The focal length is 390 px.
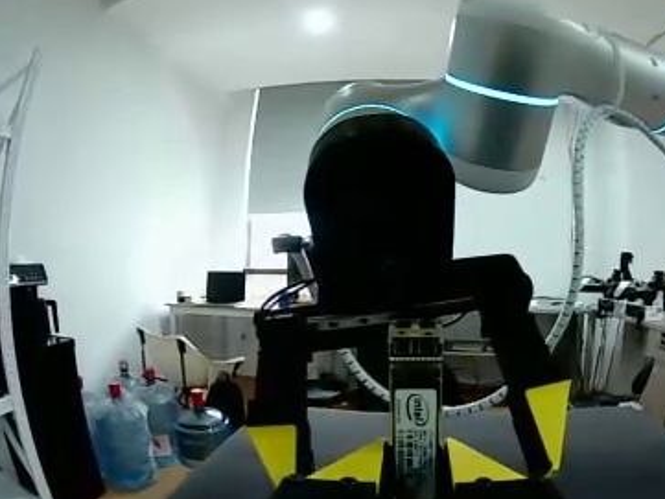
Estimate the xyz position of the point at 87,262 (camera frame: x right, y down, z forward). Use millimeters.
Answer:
(-1437, 25, 1928)

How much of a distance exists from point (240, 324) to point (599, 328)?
2.792m

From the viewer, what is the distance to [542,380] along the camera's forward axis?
126 mm

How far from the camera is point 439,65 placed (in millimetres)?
2722

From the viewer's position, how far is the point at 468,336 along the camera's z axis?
2698 mm

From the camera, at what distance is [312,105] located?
10.476ft

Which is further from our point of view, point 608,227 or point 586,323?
point 608,227

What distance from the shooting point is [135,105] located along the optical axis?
224.4 cm

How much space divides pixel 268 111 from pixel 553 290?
282.5 cm

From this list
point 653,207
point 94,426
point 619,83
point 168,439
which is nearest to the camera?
point 619,83

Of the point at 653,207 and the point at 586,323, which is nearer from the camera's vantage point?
the point at 586,323

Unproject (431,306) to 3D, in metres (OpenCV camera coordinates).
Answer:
(0.048, 0.027, 0.180)

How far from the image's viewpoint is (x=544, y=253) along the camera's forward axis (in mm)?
2637

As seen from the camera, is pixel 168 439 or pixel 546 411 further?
pixel 168 439

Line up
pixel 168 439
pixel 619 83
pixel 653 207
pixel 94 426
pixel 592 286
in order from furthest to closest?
pixel 653 207 → pixel 592 286 → pixel 168 439 → pixel 94 426 → pixel 619 83

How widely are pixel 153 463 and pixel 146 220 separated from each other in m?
1.575

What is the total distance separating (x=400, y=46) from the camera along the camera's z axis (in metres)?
2.499

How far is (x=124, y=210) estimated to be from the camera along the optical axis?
7.380ft

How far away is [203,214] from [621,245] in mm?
3420

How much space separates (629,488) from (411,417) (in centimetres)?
42.1

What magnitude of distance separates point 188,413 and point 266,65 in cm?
254.3

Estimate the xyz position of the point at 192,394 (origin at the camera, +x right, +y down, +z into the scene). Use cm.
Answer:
(-62.6, 59.2, 150.9)

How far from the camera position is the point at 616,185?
2.480 meters
